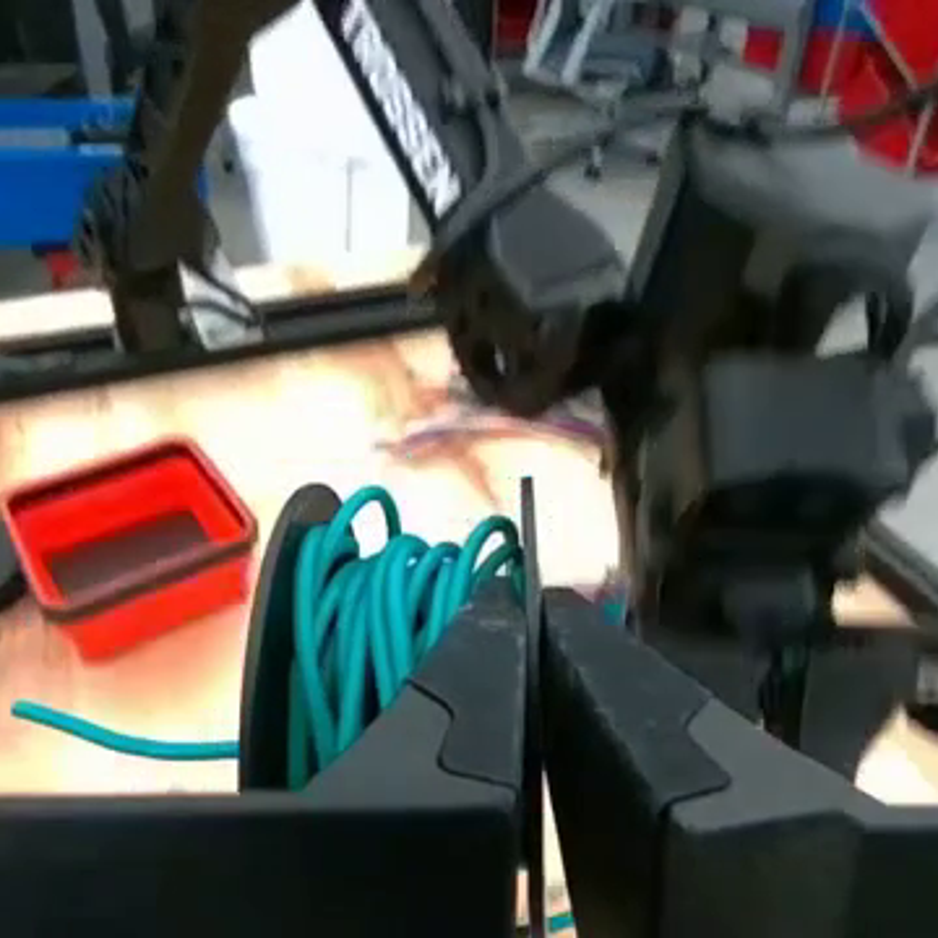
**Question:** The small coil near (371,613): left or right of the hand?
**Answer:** left

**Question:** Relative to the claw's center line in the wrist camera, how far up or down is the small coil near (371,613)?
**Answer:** up by 0.2 centimeters

